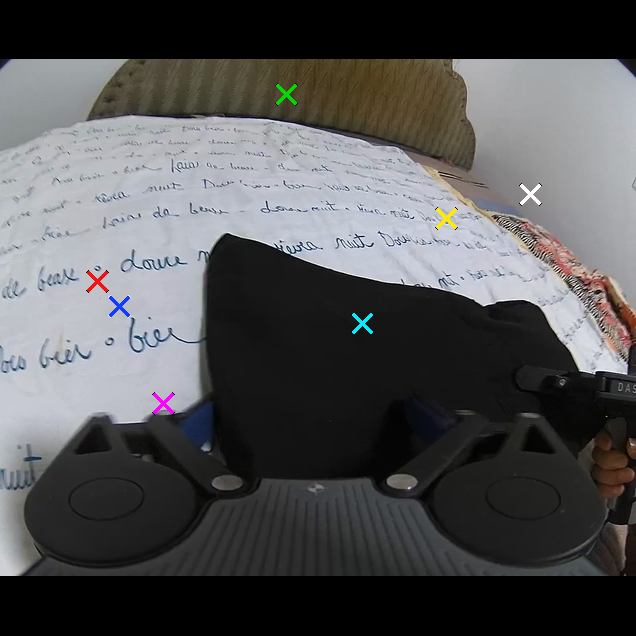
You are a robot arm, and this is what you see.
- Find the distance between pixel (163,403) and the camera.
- 0.125 metres
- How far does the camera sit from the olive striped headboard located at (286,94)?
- 0.832 metres
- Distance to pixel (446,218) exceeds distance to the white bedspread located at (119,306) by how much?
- 0.289 metres
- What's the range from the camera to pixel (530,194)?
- 1.382 metres
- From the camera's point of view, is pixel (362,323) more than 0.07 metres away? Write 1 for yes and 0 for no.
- 1
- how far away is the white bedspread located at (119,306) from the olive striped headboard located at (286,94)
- 1.058 metres
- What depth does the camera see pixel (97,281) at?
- 0.157 metres
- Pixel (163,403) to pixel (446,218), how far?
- 0.480 metres
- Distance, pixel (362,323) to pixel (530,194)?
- 1.971 metres
